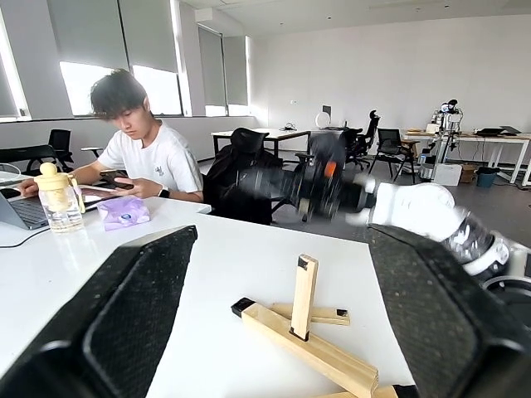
the bottle at [63, 206] estimated length - 18 cm.
